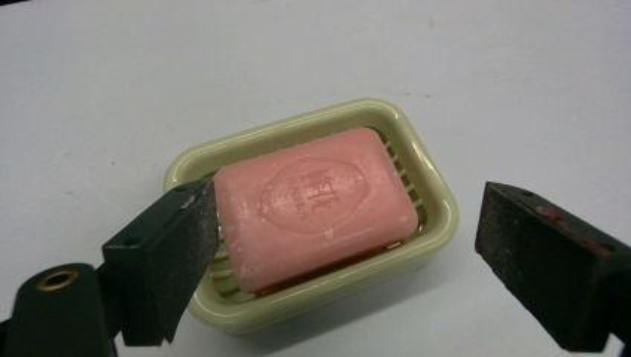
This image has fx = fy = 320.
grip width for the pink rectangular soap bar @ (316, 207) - 0.05 meters.
